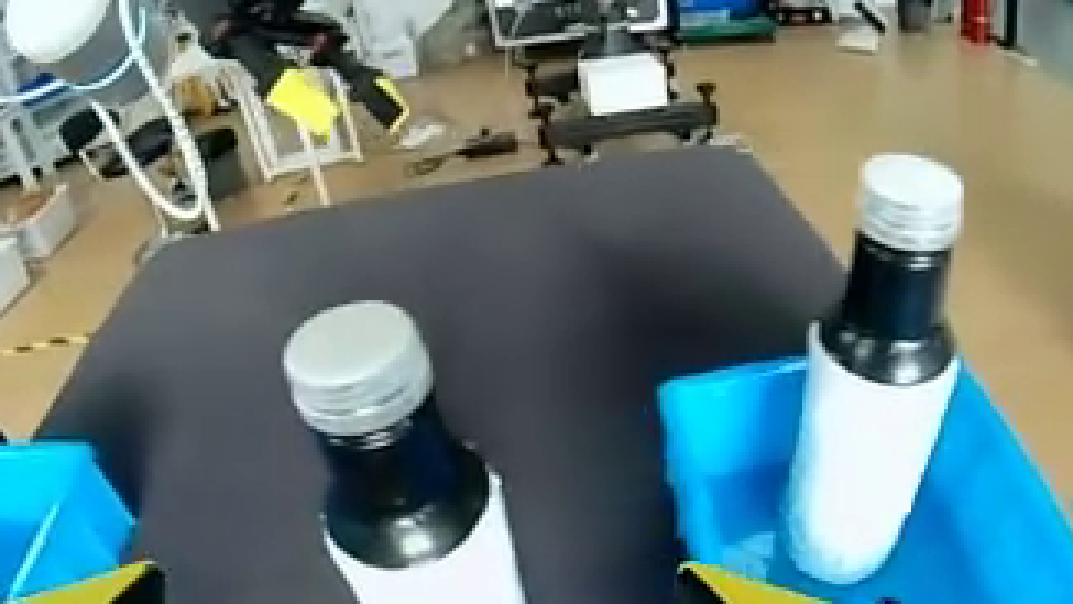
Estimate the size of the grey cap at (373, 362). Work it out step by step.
Physical size ~ 3.9 cm
Edge pixels: (293, 390), (424, 346)
Size in pixels = sqrt((424 - 293)**2 + (390 - 346)**2) = 138 px
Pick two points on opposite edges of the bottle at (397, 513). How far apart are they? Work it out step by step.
Physical size ~ 6.1 cm
Edge pixels: (324, 532), (500, 489)
Size in pixels = sqrt((500 - 324)**2 + (532 - 489)**2) = 181 px
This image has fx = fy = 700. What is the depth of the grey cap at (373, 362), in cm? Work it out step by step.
Depth = focal length * physical size / size in pixels = 700 * 3.9 / 138 = 19.8 cm
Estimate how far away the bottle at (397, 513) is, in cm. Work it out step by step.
Depth = focal length * physical size / size in pixels = 700 * 6.1 / 181 = 23.6 cm
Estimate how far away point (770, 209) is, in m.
0.576
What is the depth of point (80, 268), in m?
2.671
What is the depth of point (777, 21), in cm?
344.4
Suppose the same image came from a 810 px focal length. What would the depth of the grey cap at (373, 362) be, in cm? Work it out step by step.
Depth = focal length * physical size / size in pixels = 810 * 3.9 / 138 = 22.9 cm
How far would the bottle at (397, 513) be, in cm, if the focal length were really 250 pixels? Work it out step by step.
Depth = focal length * physical size / size in pixels = 250 * 6.1 / 181 = 8.4 cm
